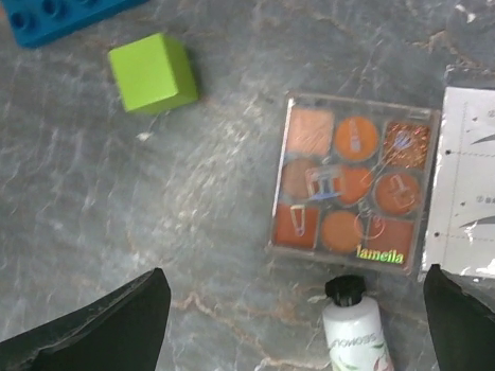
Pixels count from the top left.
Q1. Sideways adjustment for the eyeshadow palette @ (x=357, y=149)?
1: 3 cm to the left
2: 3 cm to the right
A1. 2: 3 cm to the right

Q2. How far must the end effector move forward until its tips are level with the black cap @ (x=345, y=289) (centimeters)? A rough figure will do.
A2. 2 cm

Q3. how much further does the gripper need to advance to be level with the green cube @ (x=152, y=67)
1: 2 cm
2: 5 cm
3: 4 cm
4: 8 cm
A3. 4: 8 cm

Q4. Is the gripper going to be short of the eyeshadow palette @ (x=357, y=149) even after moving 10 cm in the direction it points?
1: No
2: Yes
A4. 1: No

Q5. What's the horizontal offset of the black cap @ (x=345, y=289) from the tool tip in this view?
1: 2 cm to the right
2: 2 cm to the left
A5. 1: 2 cm to the right

